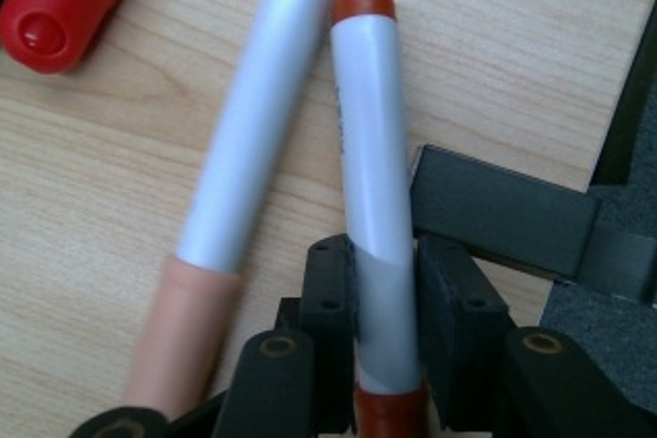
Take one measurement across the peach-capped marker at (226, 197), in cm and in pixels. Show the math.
Real size ≈ 1.5 cm
Edge pixels: (196, 187), (259, 208)
Size in the image = √((259 - 196)² + (208 - 187)²) = 66 px
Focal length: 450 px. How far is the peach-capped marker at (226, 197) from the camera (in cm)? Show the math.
Depth = focal length × real size / size in the image = 450 × 1.5 / 66 = 10.2 cm
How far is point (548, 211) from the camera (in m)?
0.107
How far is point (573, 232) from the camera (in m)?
0.107
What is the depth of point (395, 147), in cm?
8.7
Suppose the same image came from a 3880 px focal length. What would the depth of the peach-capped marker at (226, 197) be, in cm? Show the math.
Depth = focal length × real size / size in the image = 3880 × 1.5 / 66 = 88.2 cm
